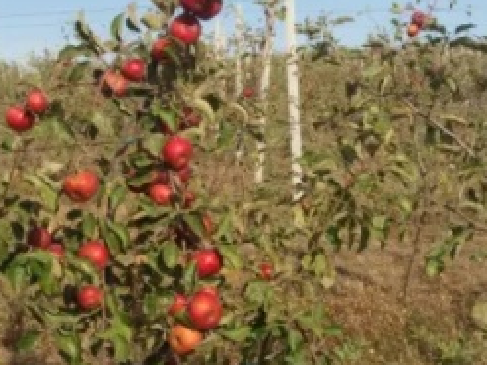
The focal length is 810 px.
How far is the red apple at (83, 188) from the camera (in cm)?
182.7
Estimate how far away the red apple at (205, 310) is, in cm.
188.7
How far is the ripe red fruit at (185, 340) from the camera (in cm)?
194.3
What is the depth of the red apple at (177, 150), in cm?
185.5
